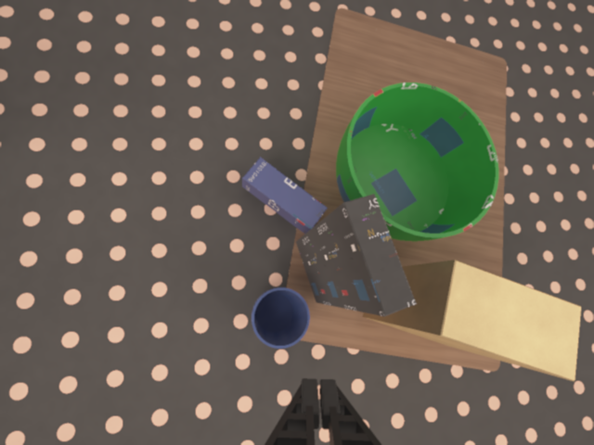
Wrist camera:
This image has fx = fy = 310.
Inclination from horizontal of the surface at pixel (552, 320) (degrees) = 0°
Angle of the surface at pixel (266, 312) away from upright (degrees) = 90°
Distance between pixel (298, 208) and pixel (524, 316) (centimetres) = 21 cm
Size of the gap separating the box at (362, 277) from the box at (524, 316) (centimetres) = 4 cm
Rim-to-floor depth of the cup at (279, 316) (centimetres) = 6 cm
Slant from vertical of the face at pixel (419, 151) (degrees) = 90°
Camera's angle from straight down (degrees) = 15°
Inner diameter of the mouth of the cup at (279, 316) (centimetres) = 5 cm
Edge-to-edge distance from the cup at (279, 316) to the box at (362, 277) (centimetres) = 2 cm
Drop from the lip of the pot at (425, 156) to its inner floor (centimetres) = 7 cm
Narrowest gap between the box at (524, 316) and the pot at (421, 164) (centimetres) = 3 cm
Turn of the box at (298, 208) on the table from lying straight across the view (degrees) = 36°
